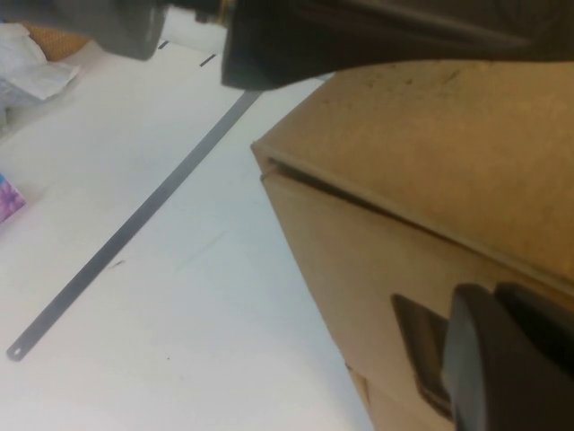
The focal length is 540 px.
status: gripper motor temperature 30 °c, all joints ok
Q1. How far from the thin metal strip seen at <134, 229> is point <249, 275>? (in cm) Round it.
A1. They're about 19cm apart.

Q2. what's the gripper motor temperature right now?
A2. it's at 30 °c.

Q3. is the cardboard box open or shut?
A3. its lid looks shut.

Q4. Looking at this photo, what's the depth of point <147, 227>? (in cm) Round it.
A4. Somewhere near 65cm.

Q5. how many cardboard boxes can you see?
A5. just one

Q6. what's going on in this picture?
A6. a close-up from a gripper's camera shows a brown cardboard box on a white surface, with a long grey strip lying nearby and dark gripper parts at the edges.

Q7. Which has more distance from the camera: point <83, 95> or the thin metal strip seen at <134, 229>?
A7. I think point <83, 95>.

